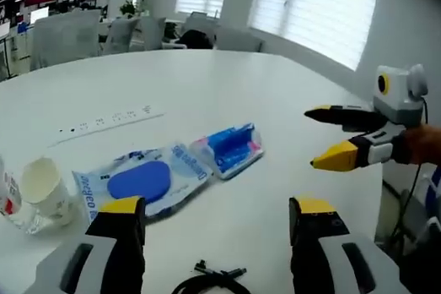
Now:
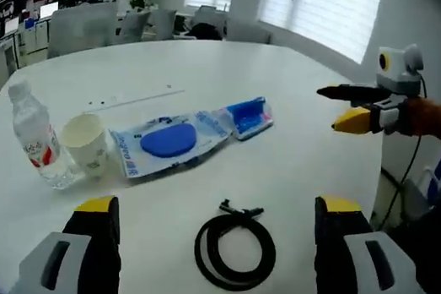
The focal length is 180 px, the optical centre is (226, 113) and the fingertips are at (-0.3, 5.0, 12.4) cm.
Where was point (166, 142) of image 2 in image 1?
[135, 186]
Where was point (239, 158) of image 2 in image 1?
[221, 201]
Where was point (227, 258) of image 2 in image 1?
out of view
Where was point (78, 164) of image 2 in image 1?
[43, 212]
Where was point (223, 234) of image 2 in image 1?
out of view
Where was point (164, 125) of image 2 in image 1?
[134, 162]
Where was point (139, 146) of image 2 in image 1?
[106, 190]
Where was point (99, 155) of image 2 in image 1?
[59, 207]
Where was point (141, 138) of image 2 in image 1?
[108, 179]
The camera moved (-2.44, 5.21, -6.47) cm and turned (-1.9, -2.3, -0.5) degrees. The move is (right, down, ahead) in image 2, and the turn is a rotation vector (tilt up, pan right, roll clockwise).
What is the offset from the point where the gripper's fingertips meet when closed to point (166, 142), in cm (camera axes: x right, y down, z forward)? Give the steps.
Match in image 1: (135, 186)
Lens distortion: too large to triangulate
Estimated depth ~ 31.5 cm
Right of the camera ~ -11.1 cm
Down from the camera ~ 5.3 cm
Offset = (right, down, depth) - fingertips = (-11.1, 5.3, 31.5) - (-0.3, 5.0, 12.4) = (-10.8, 0.3, 19.1) cm
If I closed now, would that point be between the fingertips? no
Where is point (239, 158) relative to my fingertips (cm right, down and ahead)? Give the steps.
Match in image 1: (221, 201)
Lens distortion: too large to triangulate
Estimated depth ~ 33.0 cm
Right of the camera ~ 2.5 cm
Down from the camera ~ 8.4 cm
Offset = (right, down, depth) - fingertips = (2.5, 8.4, 33.0) - (-0.3, 5.0, 12.4) = (2.8, 3.4, 20.6) cm
If I closed now, would that point be between the fingertips? no
